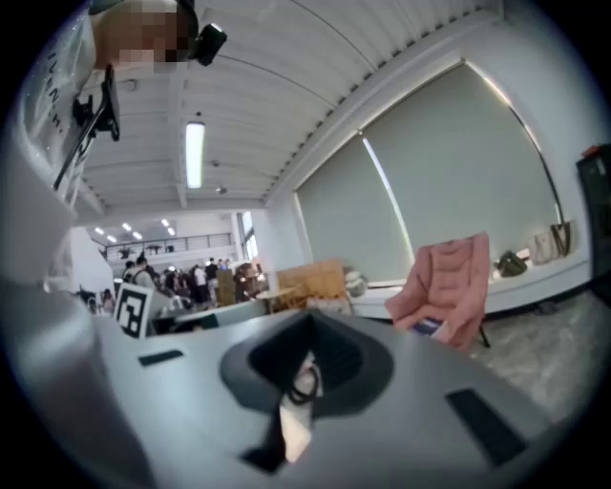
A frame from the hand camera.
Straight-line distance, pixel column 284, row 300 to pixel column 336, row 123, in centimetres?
That's roughly 269.0 centimetres.
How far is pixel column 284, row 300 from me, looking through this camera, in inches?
86.1 inches from the camera.
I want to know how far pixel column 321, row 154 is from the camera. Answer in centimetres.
Maybe 196.2 centimetres.
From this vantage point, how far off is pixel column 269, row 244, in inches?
About 137.8 inches.
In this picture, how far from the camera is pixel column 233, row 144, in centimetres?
168.0 centimetres from the camera.
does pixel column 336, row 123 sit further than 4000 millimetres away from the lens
nope
